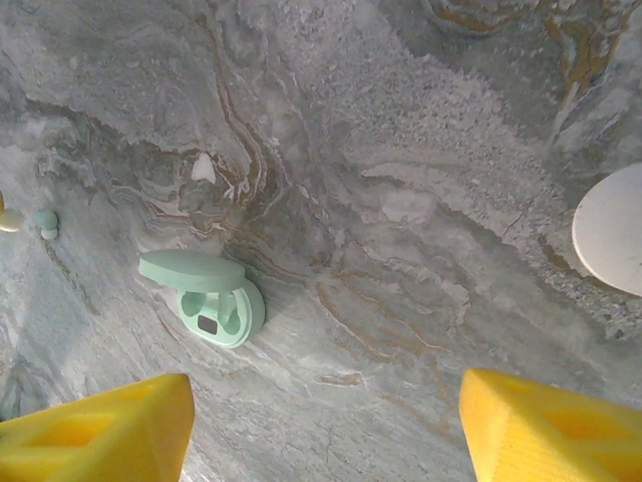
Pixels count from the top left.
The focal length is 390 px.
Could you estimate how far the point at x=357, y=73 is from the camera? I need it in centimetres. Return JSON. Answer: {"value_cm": 18.6}
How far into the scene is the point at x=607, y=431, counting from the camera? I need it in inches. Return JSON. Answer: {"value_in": 2.6}
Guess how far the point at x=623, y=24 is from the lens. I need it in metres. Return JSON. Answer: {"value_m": 0.133}
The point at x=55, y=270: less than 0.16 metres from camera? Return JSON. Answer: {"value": false}
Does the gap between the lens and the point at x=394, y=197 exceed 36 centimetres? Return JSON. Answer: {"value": false}
